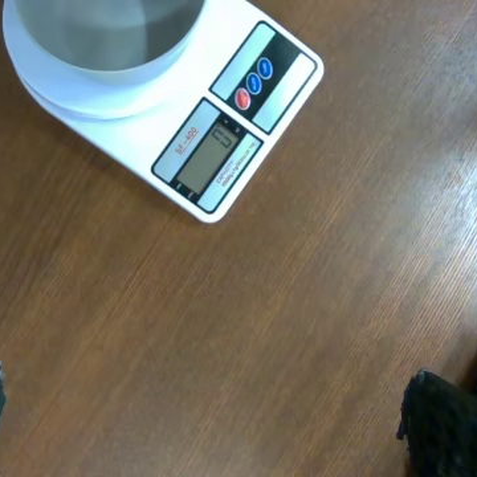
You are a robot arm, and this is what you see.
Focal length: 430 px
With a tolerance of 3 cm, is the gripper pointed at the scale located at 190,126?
Yes

